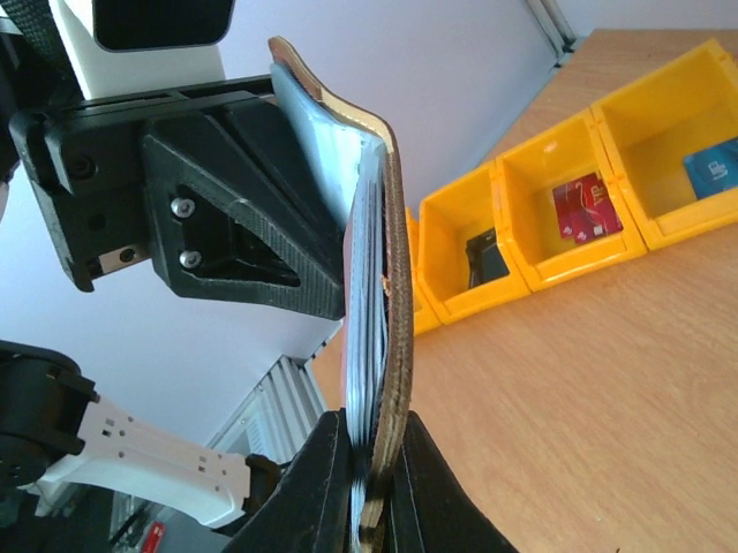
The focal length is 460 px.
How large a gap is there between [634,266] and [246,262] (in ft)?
1.439

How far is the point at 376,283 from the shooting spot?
0.085 meters

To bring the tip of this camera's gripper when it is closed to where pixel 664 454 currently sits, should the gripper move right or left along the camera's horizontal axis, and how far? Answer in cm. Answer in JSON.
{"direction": "right", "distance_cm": 24.4}

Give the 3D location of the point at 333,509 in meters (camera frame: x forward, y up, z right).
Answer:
(0.060, -0.031, -0.004)

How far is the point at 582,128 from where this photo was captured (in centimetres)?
51.6

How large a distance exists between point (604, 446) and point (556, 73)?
0.597 m

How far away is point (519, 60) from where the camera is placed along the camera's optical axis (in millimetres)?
745

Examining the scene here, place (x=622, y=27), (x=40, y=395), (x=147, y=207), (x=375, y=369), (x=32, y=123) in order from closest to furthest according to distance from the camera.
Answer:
(x=375, y=369) < (x=32, y=123) < (x=147, y=207) < (x=40, y=395) < (x=622, y=27)

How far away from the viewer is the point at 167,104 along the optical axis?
0.148 meters

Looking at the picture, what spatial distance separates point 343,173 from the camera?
0.119m

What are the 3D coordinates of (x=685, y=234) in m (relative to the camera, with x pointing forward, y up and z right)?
(0.409, 0.035, 0.291)

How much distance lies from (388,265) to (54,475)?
0.411 meters

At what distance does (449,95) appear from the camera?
72.7cm

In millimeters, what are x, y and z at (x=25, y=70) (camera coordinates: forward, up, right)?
(212, 96, -161)

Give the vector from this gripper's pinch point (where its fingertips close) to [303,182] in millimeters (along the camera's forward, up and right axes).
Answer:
(45, 62, -20)

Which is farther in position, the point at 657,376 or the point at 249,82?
the point at 657,376

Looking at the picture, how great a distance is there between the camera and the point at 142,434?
1.395 ft

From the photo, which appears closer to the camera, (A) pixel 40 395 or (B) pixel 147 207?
(B) pixel 147 207

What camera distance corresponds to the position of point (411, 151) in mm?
747

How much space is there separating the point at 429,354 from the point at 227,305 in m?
0.352

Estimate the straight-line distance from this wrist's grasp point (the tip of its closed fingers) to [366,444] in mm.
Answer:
21

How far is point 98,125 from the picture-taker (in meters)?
0.135

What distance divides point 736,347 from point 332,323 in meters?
0.601

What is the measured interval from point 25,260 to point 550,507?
0.697 metres

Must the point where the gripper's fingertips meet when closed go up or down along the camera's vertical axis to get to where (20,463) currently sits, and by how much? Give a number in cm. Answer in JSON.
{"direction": "down", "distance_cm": 10.6}

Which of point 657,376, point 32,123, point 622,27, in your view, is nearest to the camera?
point 32,123
